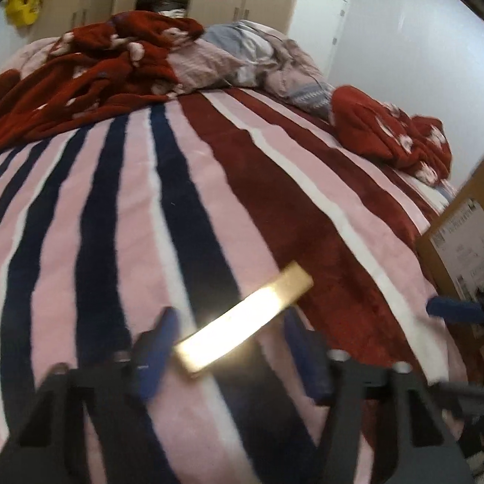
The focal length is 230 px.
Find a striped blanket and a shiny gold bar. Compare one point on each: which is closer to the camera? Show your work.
Striped blanket: at (64, 242), depth: about 14.0 cm
Shiny gold bar: at (230, 330), depth: about 10.8 cm
Comparison: 10.8 < 14.0
Closer to the camera: shiny gold bar
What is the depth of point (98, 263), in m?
0.135
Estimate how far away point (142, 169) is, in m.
0.213
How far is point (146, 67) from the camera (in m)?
0.361
